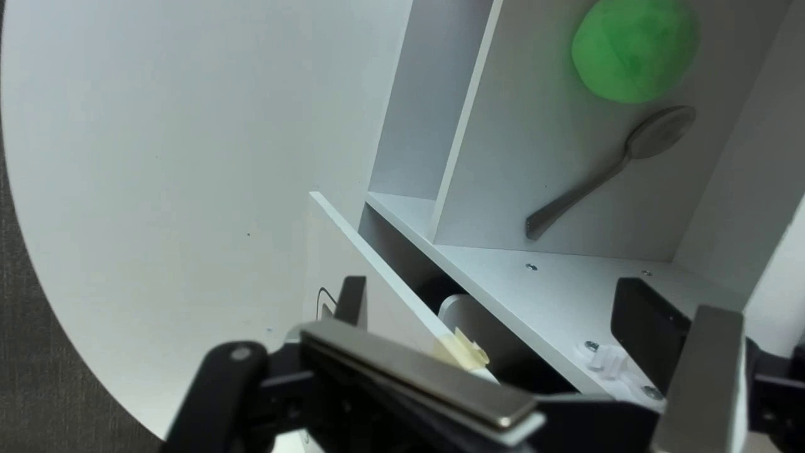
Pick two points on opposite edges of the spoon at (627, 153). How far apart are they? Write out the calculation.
True size ≈ 15.9 cm
Edges: (524, 225), (694, 108)
Size in pixels = √((694 − 524)² + (225 − 108)²) = 206 px
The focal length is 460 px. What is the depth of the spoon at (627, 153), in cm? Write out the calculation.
Distance from the camera = focal length × true size / size in pixels = 460 × 15.9 / 206 = 35.5 cm
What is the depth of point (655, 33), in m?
0.250
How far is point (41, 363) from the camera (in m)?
1.113
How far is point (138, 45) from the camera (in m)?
0.340
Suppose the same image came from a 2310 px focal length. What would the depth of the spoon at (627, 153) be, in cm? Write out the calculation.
Distance from the camera = focal length × true size / size in pixels = 2310 × 15.9 / 206 = 178.3 cm
